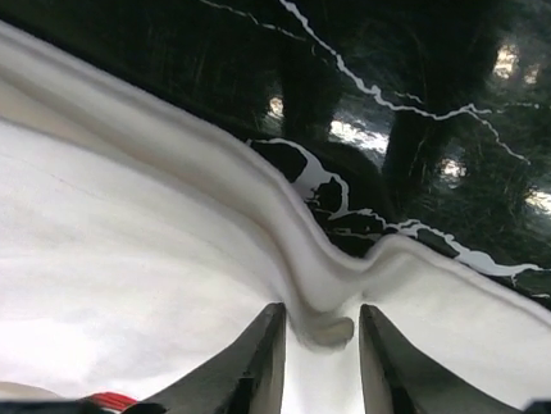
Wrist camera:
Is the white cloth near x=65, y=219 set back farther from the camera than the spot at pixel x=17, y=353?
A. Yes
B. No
B
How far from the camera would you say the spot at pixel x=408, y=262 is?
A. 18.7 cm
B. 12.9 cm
B
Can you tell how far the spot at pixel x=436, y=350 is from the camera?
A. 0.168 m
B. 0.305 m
A
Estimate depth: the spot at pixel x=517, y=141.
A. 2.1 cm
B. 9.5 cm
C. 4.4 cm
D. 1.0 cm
B
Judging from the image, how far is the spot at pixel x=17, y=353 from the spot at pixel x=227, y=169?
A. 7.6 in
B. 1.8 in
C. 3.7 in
A
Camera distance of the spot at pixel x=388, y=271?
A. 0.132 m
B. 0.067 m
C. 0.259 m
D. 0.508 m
A
